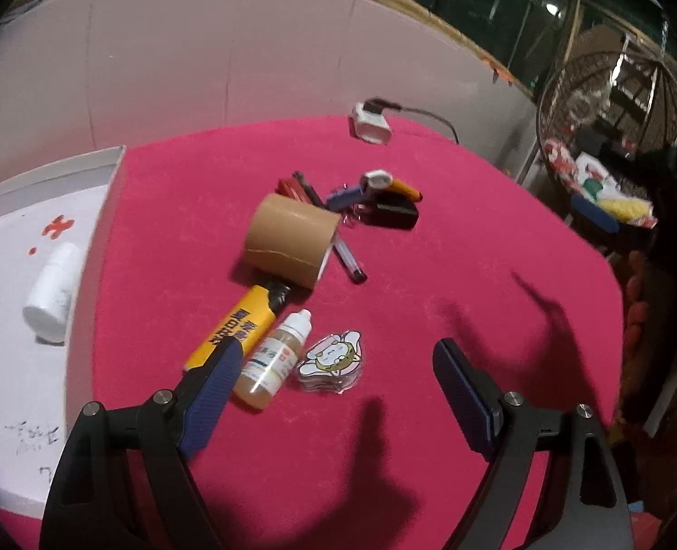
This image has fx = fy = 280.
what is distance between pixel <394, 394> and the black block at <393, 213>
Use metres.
About 0.160 m.

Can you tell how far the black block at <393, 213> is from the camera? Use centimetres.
Estimated at 24.8 cm.

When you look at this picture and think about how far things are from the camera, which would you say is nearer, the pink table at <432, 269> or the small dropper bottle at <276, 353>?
The small dropper bottle is nearer.

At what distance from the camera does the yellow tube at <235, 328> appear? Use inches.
Looks like 5.6 in.

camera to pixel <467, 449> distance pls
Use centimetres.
About 13.4 cm.

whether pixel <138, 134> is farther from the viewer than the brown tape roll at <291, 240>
Yep

